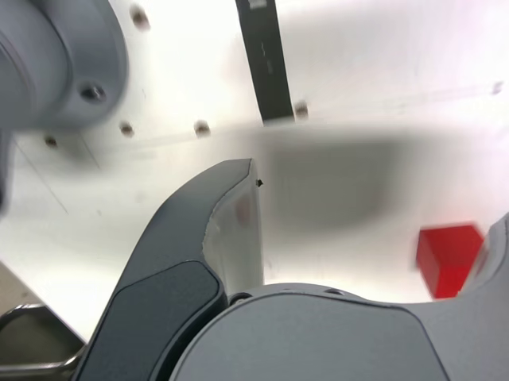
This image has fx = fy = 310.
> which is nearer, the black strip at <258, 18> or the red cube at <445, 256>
black strip
